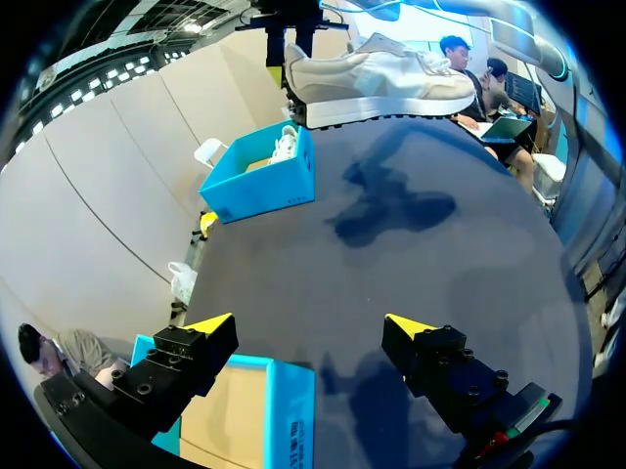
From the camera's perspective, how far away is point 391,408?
209 mm

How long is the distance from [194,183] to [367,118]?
7.722ft

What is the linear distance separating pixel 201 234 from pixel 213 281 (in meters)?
1.696

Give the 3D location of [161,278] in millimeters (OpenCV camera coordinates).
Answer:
(-1211, 321, 1345)

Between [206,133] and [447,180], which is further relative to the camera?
[206,133]

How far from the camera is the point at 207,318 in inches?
16.09

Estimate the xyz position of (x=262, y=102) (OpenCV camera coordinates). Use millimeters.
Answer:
(-610, -1744, 2152)

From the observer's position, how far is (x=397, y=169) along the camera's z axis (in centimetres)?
53.4

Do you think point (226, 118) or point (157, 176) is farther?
point (226, 118)

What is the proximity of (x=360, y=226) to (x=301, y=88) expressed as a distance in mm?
313

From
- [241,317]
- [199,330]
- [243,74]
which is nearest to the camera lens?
[199,330]

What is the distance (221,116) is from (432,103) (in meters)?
2.665

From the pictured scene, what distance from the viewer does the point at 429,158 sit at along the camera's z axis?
529 mm

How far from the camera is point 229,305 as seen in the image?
1.360 feet

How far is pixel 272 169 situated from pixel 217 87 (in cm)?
240.8

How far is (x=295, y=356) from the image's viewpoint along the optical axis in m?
0.309

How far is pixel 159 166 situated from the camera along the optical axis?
1512 mm

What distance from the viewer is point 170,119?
1.596m

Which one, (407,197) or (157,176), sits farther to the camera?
(157,176)

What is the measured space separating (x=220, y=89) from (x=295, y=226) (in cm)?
251.0

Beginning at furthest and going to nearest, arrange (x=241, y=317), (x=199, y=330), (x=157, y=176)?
(x=157, y=176) → (x=241, y=317) → (x=199, y=330)

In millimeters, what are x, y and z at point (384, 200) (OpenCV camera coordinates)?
(179, -94, 471)

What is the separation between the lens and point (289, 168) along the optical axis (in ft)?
1.539
